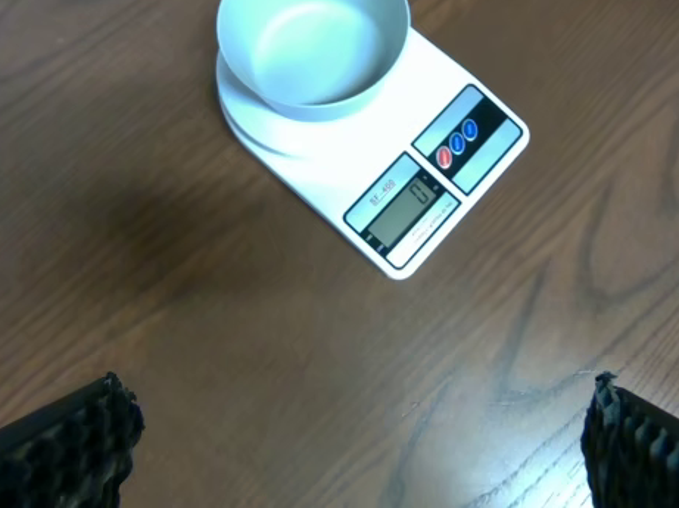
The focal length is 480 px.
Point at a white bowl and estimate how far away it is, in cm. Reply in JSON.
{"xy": [312, 44], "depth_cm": 34.2}
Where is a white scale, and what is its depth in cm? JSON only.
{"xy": [442, 177], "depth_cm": 34.4}
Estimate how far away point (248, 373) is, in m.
0.331
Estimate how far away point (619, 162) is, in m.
0.364
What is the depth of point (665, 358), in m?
0.332
